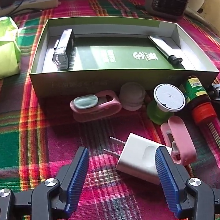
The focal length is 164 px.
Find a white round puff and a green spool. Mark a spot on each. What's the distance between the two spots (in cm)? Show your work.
White round puff: at (134, 92), depth ≈ 17.1 cm
Green spool: at (168, 98), depth ≈ 15.5 cm
Gap in the image plane ≈ 3.3 cm
Depth gap = 17.1 − 15.5 = 1.6 cm
Distance = √(gap in the image plane² + depth gap²) = √(3.3² + 1.6²) = 3.7 cm
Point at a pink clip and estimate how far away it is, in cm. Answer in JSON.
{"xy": [179, 140], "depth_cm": 13.8}
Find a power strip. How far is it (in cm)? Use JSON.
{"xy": [25, 5], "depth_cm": 31.5}
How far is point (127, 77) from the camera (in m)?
0.172
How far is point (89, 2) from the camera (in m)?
0.404
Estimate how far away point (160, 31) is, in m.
0.288
